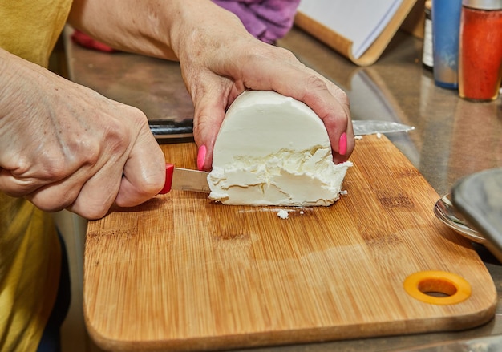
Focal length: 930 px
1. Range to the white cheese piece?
26.1 inches
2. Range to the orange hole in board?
22.8 inches
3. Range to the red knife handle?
25.7 inches
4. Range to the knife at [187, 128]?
29.9 inches
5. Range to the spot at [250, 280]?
22.6 inches
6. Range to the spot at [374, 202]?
26.1 inches
